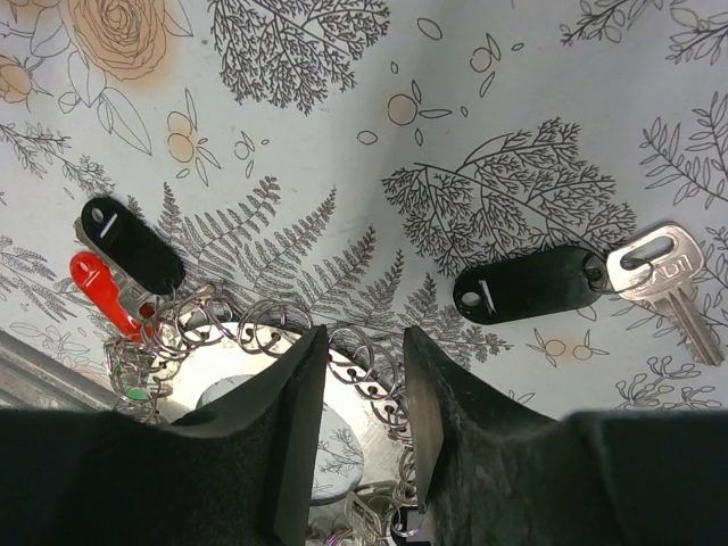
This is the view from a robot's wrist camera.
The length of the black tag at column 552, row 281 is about 4.8cm.
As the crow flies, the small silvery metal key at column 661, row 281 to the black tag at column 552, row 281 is 3.2cm.
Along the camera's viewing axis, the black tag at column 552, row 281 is 14.2cm out.
